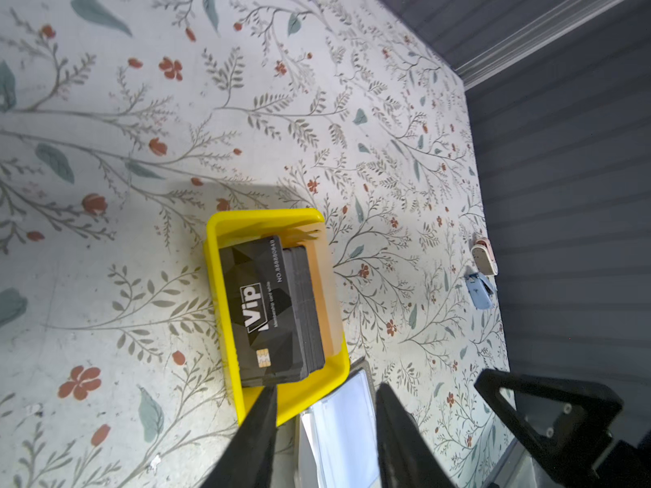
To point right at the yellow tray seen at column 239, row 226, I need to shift 6 centimeters to the left and 1 centimeter up.
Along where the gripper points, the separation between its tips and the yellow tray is 11 centimeters.
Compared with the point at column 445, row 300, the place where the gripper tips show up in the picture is lower.
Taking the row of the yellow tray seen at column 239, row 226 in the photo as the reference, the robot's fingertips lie below it.
